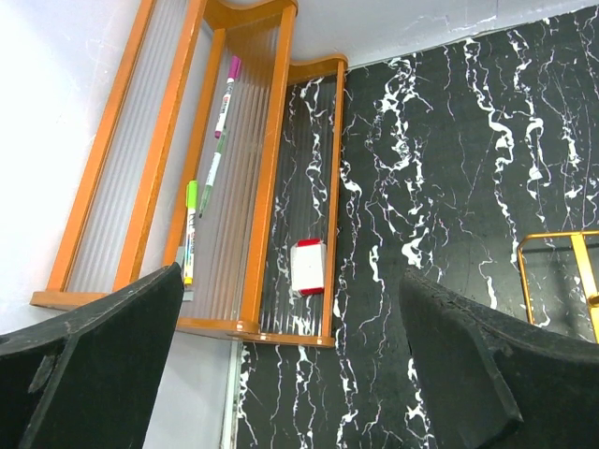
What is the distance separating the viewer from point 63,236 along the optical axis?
13.86 inches

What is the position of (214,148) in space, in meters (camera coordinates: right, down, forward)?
(-0.108, -0.109, 0.511)

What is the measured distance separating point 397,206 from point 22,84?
0.458 metres

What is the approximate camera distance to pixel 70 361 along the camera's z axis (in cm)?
7.5

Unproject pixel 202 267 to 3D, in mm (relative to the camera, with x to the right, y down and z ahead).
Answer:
(-111, 49, 452)

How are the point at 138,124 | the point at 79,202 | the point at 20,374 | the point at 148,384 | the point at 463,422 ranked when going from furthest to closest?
the point at 138,124, the point at 79,202, the point at 148,384, the point at 463,422, the point at 20,374

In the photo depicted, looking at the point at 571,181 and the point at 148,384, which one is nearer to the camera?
the point at 148,384

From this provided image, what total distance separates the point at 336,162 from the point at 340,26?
23.0 cm

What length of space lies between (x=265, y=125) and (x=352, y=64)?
10.44 inches

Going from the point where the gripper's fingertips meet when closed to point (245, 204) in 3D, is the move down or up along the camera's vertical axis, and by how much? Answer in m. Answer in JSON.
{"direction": "up", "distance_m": 0.047}

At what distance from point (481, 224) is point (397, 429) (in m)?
0.280

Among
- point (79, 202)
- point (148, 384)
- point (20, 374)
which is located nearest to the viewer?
point (20, 374)

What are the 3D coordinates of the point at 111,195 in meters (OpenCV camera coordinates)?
(-0.181, -0.031, 0.365)

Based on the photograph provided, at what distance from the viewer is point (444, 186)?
0.516 meters

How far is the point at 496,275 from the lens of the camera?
0.454 metres

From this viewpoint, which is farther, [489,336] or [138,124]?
[138,124]

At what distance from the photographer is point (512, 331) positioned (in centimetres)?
8.1

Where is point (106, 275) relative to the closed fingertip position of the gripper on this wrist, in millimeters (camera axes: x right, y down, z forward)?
(-175, 27, 197)

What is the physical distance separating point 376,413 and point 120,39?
55.5 centimetres

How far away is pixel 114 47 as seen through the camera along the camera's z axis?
0.428 m

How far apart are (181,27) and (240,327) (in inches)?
13.82

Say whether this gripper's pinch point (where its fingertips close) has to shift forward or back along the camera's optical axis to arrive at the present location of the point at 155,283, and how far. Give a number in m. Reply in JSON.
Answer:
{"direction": "back", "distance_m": 0.027}

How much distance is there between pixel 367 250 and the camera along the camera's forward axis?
52.9 centimetres

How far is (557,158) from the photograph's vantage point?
1.545 ft

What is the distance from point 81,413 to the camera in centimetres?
8.0

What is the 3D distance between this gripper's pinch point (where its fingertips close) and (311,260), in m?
0.386

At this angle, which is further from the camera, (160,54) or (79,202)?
(160,54)
